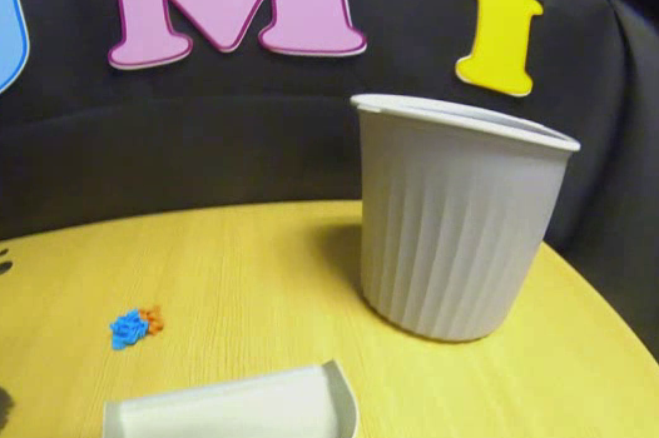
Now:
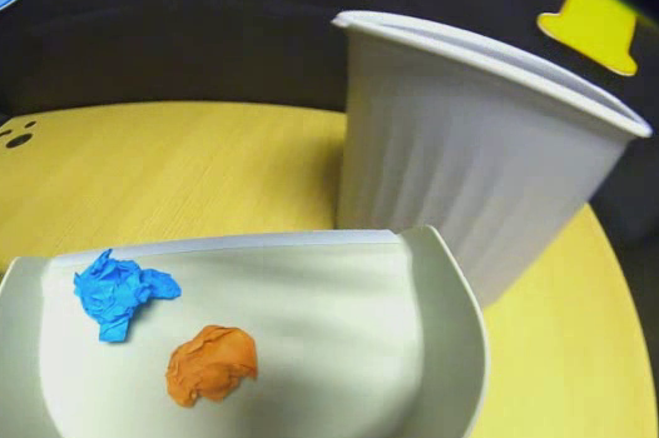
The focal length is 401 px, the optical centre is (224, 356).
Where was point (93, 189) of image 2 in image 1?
[106, 302]
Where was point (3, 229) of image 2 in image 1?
[29, 355]
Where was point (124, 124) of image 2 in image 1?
[103, 245]
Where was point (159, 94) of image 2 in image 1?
[124, 216]
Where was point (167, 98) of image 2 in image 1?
[131, 219]
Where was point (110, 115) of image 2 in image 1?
[85, 239]
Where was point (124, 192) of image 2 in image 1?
[137, 300]
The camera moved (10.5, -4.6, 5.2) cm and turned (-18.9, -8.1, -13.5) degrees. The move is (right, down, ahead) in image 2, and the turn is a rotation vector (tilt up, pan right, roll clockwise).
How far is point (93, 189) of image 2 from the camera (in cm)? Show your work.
In image 1: (106, 302)
Lens distortion: too large to triangulate
Depth by eye ≈ 40.1 cm
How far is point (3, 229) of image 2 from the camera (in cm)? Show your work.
In image 1: (29, 355)
Lens distortion: too large to triangulate
Depth by eye ≈ 39.1 cm
